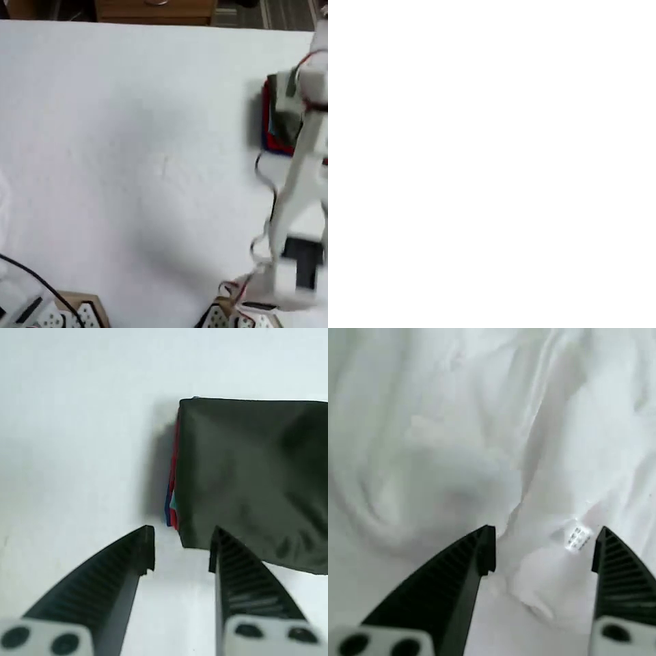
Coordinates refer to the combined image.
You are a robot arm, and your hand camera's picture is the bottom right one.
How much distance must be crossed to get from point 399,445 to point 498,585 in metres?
0.10

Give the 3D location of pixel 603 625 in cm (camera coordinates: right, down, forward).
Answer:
(2.7, 3.3, 7.6)

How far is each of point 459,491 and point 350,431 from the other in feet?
0.22

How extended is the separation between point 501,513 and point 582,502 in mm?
45

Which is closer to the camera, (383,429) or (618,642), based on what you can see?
(618,642)

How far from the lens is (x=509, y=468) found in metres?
0.17

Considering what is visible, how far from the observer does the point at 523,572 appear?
0.18 meters

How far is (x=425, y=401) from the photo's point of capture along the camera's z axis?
0.532ft

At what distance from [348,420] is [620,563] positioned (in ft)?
0.50

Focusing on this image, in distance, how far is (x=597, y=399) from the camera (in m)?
0.15

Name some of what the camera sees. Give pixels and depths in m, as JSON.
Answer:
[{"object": "white shirt", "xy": [462, 451], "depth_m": 0.168}, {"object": "small tag", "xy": [579, 536], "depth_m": 0.170}]

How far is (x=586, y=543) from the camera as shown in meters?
0.17

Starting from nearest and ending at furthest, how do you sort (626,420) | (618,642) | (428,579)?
(618,642) → (428,579) → (626,420)

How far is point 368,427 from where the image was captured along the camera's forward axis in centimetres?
17.1

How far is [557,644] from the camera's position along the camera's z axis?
192 millimetres

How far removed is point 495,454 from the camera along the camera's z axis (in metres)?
0.17

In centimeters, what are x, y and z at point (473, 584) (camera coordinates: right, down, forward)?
(-0.6, 3.3, 11.2)

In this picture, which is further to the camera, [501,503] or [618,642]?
[501,503]
